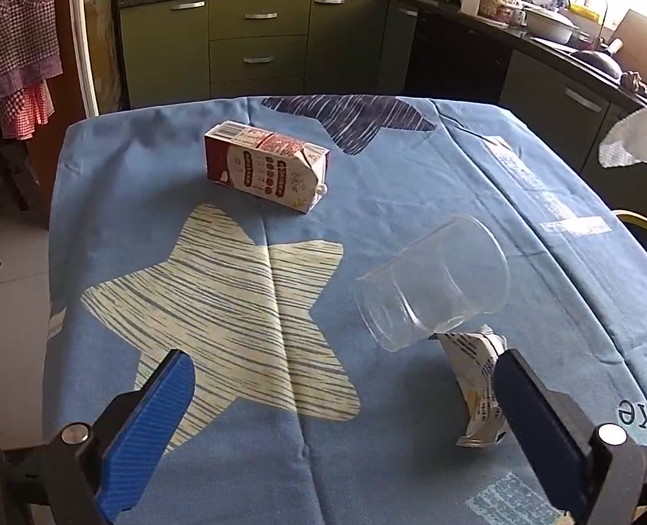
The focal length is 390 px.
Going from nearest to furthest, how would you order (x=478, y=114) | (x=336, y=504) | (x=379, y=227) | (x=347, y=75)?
(x=336, y=504), (x=379, y=227), (x=478, y=114), (x=347, y=75)

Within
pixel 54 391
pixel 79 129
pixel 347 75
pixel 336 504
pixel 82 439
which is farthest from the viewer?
pixel 347 75

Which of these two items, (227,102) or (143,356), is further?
(227,102)

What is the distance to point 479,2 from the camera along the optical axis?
105.4cm

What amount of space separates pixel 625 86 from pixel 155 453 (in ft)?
3.76

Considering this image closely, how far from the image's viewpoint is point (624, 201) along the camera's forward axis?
29.59 inches

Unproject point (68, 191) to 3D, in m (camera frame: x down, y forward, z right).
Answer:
(-0.078, 0.365, -0.293)

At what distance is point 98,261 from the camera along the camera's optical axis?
28.5 centimetres

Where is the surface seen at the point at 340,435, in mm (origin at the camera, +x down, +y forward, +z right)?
(100, 207, 9)

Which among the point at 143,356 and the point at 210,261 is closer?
the point at 143,356

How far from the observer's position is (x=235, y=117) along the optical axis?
441mm

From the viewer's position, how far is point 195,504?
0.17 metres

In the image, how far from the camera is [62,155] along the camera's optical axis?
0.39 meters

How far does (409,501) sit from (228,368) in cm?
13.6

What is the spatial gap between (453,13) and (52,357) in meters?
1.53

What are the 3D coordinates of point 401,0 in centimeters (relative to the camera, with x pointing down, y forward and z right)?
(-120.5, 145.3, 34.5)

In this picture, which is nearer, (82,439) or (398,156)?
(82,439)

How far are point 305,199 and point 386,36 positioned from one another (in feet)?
5.72

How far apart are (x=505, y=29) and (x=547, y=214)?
39.77 inches

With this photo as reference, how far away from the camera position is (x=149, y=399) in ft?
0.28

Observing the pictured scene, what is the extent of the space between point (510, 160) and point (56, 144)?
4.442ft

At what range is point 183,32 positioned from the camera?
4.608 feet

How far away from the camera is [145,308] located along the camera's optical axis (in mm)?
259
